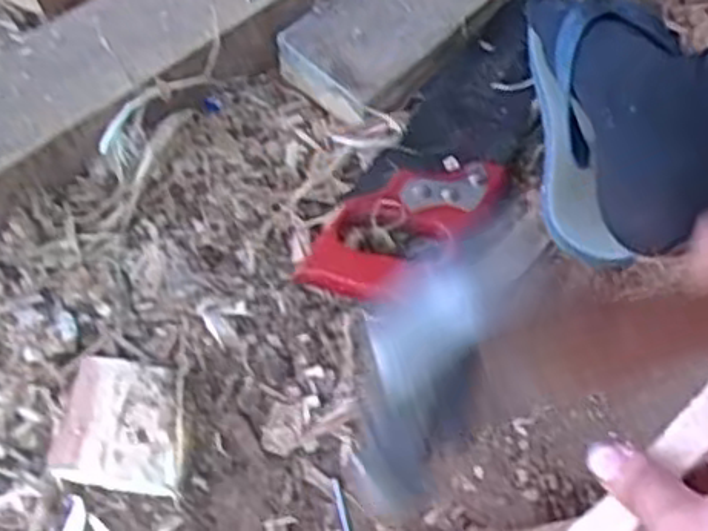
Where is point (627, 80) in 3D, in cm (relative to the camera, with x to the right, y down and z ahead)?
(16.8, -11.4, 59.9)

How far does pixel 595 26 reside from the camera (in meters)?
0.645

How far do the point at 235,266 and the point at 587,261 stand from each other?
23.5 cm

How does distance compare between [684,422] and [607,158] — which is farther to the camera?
[607,158]

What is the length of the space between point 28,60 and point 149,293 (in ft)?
0.705

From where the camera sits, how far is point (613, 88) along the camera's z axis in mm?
603

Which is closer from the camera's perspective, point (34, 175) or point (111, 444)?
point (111, 444)

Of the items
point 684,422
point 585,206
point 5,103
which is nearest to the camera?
point 684,422

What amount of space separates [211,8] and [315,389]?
12.34 inches

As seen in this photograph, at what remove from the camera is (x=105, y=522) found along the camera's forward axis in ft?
1.945

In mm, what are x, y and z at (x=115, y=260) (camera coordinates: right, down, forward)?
(-165, -4, 679)

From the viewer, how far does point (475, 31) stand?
748mm

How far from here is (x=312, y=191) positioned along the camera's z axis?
704mm

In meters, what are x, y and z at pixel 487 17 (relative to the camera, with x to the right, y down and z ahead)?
(0.104, -0.193, 0.759)

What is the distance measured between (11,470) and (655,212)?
0.429 metres

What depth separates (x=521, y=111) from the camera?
0.712 m

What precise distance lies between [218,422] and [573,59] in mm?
328

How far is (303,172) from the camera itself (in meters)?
0.711

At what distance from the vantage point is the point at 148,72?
0.699 m

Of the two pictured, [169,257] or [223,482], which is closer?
[223,482]

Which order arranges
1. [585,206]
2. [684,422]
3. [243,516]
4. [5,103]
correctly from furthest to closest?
[5,103] → [585,206] → [243,516] → [684,422]

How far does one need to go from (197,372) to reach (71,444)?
0.087 m

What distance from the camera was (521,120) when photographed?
2.328 ft
